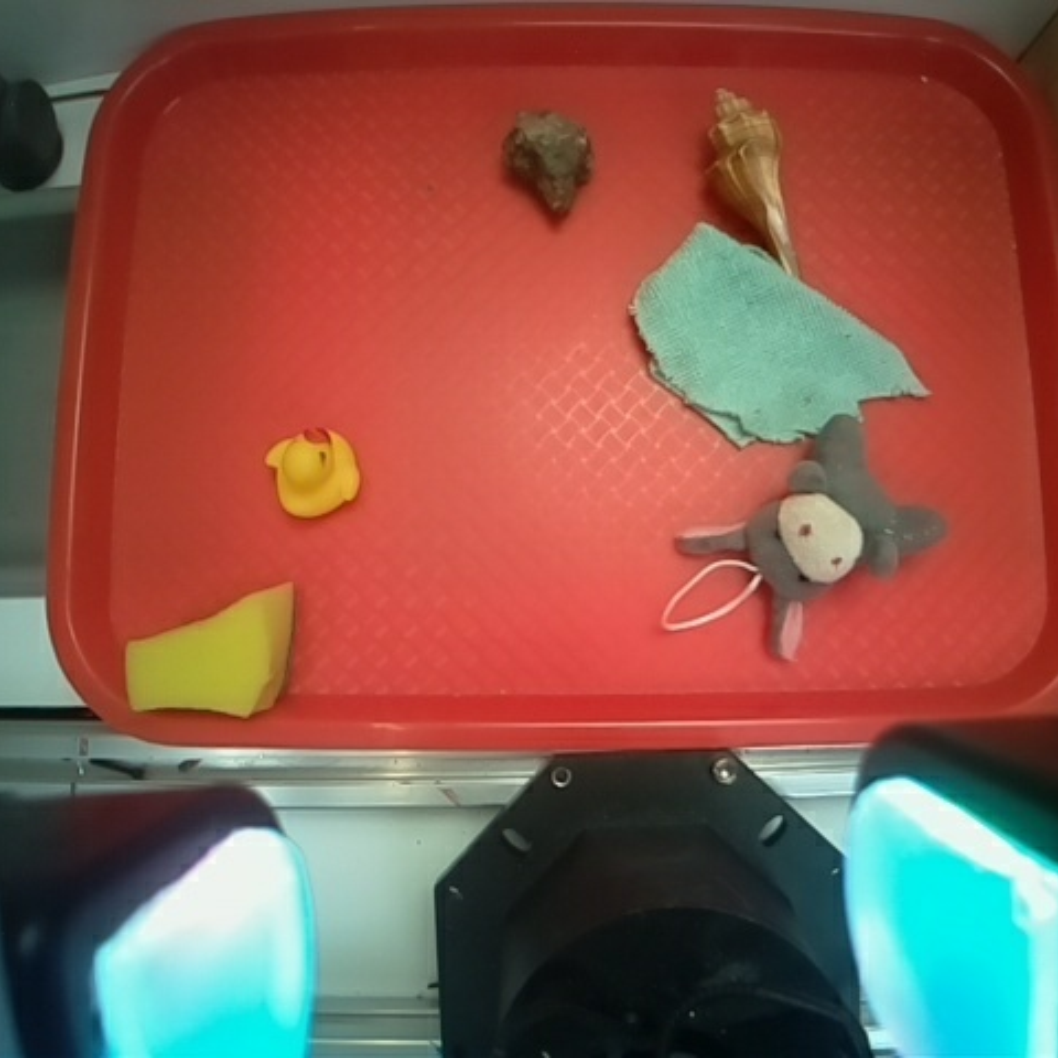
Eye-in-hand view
the yellow duck at (311, 470) real width ... 0.033 meters
camera range to the shell at (750, 157) ... 0.277 meters
camera-to-gray-brown rock at (549, 162) distance ... 0.277 meters
the yellow duck at (311, 470) camera depth ... 0.277 meters
